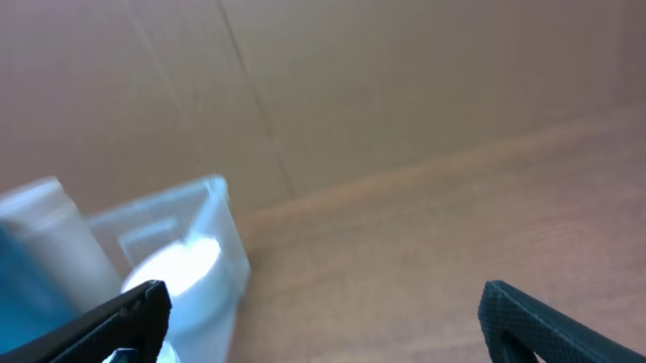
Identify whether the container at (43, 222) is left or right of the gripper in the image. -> left
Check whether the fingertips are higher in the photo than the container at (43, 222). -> no
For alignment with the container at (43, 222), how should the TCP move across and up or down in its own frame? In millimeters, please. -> 304 left and 118 down
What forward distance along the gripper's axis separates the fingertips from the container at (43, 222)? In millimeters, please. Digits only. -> 230
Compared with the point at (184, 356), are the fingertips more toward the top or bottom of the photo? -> top
